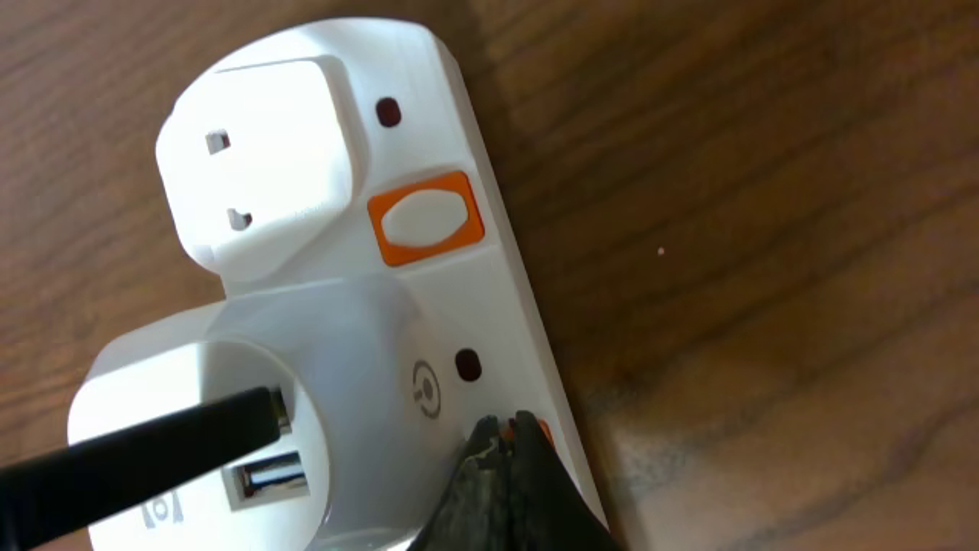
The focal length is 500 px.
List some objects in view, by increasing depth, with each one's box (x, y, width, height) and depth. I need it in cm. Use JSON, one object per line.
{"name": "white plug adapter", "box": [67, 340, 263, 211], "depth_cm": 7.6}
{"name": "white power strip", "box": [69, 18, 535, 533], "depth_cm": 10.4}
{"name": "white plug adapter", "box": [156, 58, 200, 224], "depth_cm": 10.9}

